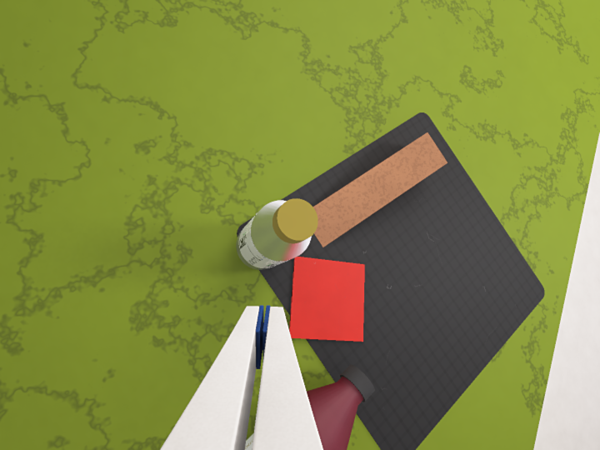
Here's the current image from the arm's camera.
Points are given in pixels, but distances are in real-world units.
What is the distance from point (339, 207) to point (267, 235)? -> About 5.5 inches
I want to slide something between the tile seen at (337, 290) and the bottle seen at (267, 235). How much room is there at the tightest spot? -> About 0.5 inches
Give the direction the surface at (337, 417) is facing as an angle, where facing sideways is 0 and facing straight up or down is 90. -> About 62 deg
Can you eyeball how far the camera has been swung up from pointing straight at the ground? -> About 23 deg
